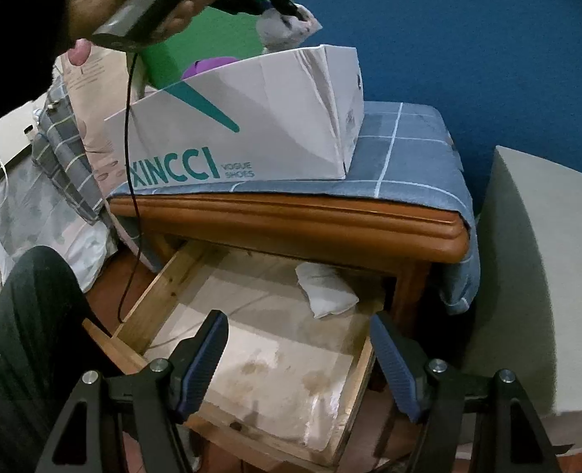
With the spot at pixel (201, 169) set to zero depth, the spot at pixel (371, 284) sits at 13.0 cm.
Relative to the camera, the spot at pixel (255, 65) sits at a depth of 16.1 cm.
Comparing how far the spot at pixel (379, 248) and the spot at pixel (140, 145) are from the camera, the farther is the spot at pixel (140, 145).
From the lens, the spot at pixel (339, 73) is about 18.6 cm away.
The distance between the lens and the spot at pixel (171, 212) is 26.4 cm.
